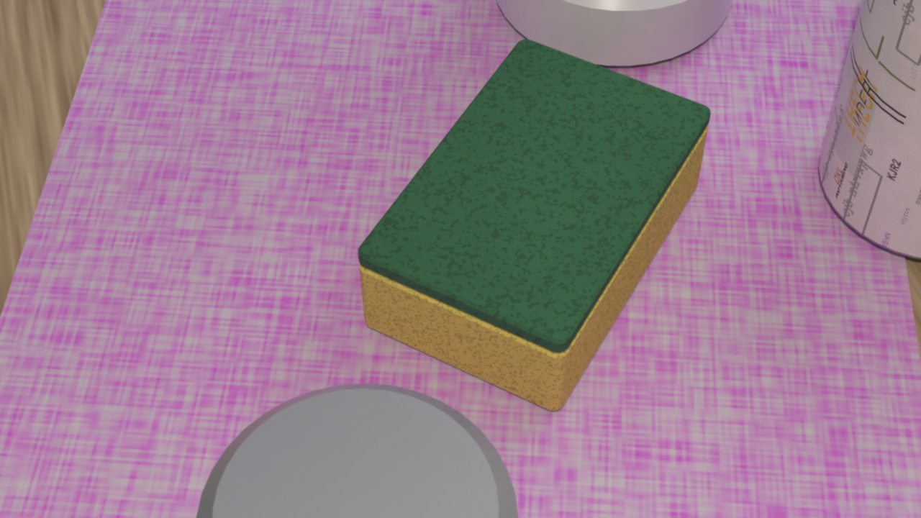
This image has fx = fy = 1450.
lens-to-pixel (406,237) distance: 44.6 cm.
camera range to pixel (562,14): 53.0 cm.
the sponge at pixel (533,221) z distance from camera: 45.0 cm.
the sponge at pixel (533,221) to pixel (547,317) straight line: 3.7 cm.
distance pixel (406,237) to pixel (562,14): 13.0 cm.
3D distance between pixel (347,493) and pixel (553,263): 15.9 cm.
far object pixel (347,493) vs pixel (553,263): Pixel (553,263).
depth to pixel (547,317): 42.7 cm.
